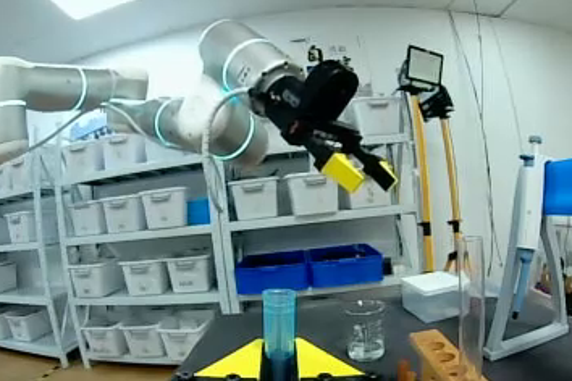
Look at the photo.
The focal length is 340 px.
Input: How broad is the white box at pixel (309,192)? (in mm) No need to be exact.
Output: 257
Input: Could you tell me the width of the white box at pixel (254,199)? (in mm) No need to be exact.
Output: 245
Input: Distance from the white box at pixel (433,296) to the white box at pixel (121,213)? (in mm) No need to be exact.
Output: 1938
